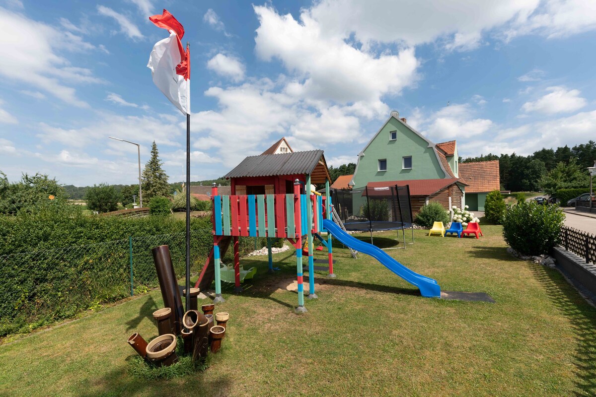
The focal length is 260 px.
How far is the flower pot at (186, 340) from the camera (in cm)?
367.0
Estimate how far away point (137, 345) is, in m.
3.39
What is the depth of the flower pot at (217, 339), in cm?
381.6
